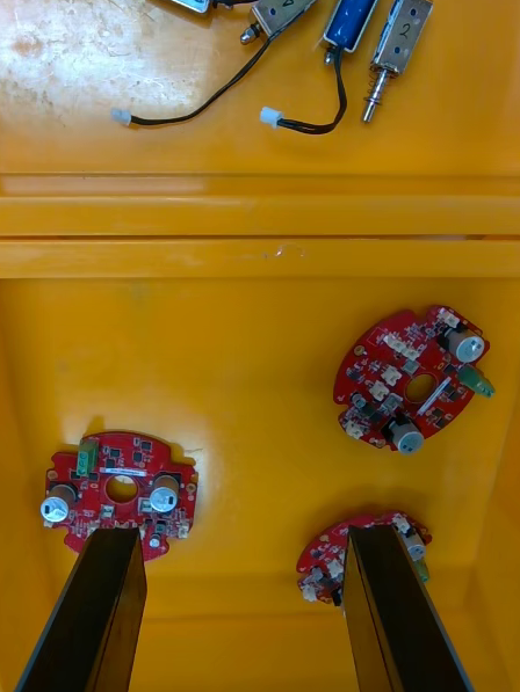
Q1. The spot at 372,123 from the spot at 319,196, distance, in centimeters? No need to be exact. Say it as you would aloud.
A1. Eight centimetres.

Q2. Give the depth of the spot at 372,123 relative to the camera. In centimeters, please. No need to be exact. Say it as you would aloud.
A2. Twenty-two centimetres.

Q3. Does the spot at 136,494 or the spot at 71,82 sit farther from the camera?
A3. The spot at 136,494.

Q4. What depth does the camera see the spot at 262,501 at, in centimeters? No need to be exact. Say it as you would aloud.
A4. Thirty centimetres.

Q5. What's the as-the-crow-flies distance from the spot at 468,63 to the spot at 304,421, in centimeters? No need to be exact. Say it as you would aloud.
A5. Twenty centimetres.

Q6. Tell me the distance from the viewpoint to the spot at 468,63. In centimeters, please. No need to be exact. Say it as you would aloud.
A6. Twenty-one centimetres.

